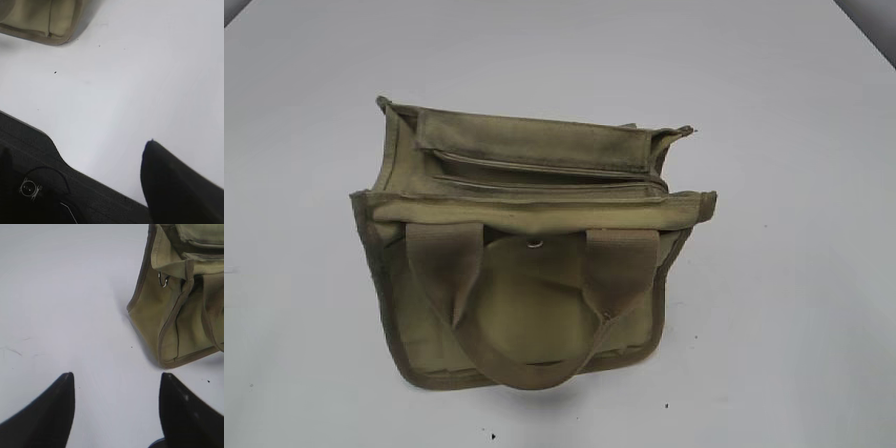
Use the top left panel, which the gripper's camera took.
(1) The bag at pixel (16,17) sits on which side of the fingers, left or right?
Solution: Should be left.
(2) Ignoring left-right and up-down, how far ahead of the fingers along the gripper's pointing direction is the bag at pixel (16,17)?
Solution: 257 mm forward.
